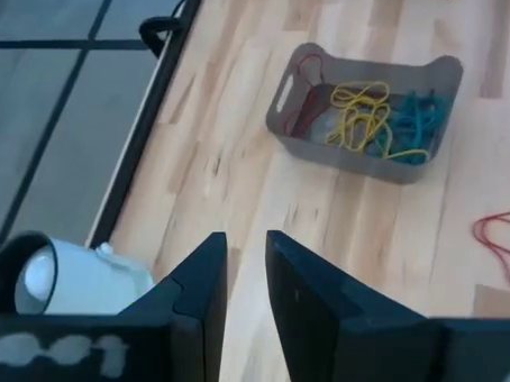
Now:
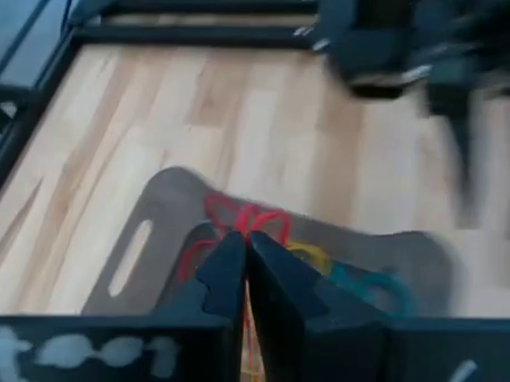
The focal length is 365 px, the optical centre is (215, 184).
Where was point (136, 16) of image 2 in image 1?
out of view
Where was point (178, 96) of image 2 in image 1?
[276, 14]
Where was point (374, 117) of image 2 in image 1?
[408, 10]
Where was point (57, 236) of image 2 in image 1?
[210, 103]
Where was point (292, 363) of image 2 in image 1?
on the gripper
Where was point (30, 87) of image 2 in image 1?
[180, 18]
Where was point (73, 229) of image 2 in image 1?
[219, 98]
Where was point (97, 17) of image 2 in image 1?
out of view
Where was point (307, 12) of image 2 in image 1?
out of view
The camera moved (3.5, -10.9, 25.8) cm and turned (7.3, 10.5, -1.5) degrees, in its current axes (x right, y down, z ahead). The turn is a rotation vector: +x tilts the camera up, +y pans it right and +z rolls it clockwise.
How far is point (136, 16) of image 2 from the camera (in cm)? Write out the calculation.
Match in image 1: out of view, so can't triangulate
Estimated depth ≈ 46.6 cm
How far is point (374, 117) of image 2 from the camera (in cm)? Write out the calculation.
Match in image 1: (408, 10)
Lens distortion: small
Corrected for the turn = (408, 10) rotated by (-7.3, -10.5, 1.5) degrees = (326, 78)
Disparity in x = 326 - 374 = -48 px
Pixels from centre = 326 - 215 = 111 px
Depth = (focal length * move right - pixels from centre * move ahead) / disparity = (365 * 3.5 - 111 * 25.8) / (-48) = (1277.5 - 2863.8) / (-48) = -1586.3 / (-48) = 33.0 cm
